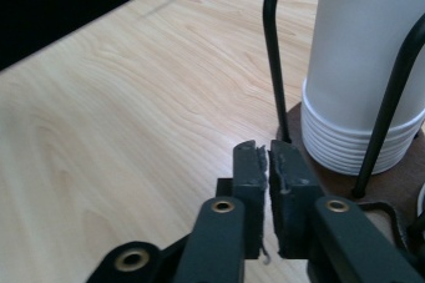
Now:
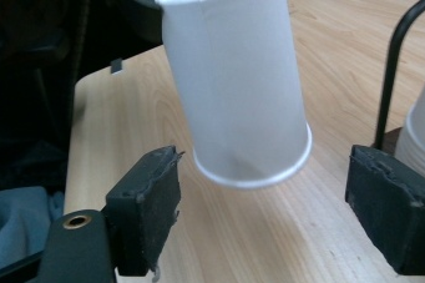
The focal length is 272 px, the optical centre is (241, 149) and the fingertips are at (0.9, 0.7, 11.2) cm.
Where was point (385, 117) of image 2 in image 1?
[282, 91]
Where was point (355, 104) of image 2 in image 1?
[256, 85]
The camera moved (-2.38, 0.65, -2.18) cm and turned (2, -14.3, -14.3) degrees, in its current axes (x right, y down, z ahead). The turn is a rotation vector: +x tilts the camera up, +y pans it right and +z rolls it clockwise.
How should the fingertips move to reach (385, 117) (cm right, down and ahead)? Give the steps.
Match in image 1: (282, 91)
Lens distortion: small, but there's too little parallax to triangulate reliably
Estimated depth ≈ 18.1 cm
Right of the camera = (x - centre x) × depth / focal length = (385 - 241) × 18.1 / 272 = 9.6 cm
Down from the camera = (y - centre y) × depth / focal length = (117 - 149) × 18.1 / 272 = -2.1 cm
Offset = (right, down, depth) - fingertips = (9.6, -2.1, 18.1) - (0.9, 0.7, 11.2) = (8.7, -2.8, 6.9) cm
Would closing now pinch that exact spot? no
